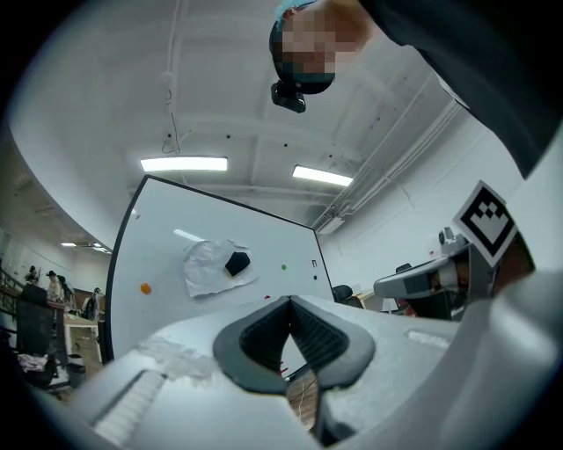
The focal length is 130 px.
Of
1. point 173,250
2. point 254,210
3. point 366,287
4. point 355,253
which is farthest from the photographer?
point 355,253

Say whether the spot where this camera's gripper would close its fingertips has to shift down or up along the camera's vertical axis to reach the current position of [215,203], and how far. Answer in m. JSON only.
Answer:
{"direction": "up", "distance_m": 0.172}

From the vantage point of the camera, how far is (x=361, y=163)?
9.601ft

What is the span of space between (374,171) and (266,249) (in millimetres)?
3375

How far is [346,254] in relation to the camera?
381.7 cm

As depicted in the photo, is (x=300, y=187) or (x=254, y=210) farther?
(x=300, y=187)

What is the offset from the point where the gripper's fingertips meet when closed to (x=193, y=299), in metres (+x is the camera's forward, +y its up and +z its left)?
(0.251, -0.189, 0.315)

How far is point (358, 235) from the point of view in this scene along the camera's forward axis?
3478 mm

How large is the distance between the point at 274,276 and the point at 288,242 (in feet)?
0.881

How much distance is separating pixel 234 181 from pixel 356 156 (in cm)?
297.4

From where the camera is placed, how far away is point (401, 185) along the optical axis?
237.0 cm

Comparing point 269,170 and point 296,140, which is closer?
point 296,140

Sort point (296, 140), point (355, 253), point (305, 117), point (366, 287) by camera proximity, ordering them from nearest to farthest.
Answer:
point (305, 117) → point (296, 140) → point (366, 287) → point (355, 253)

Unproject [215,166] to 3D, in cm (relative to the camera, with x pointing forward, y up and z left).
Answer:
(158.9, 82.9, 94.4)

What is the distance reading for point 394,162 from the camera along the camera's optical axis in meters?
2.348

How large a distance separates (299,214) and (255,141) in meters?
2.533

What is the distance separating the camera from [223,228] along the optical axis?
582 mm

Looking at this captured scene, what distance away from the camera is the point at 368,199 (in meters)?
2.941

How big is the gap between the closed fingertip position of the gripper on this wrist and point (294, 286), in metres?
0.659

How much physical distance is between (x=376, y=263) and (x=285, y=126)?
12.067 ft

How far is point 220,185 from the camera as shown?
273.3 cm

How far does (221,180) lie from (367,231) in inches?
152.94

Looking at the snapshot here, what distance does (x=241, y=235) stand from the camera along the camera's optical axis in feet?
2.080

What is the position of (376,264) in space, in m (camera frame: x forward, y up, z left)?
(2.868, -0.924, -2.311)

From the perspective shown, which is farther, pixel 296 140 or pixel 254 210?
pixel 296 140

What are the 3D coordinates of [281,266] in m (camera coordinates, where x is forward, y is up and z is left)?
(0.713, -0.218, 0.019)

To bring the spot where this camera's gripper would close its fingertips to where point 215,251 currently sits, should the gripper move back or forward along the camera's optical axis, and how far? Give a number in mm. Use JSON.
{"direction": "forward", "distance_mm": 384}
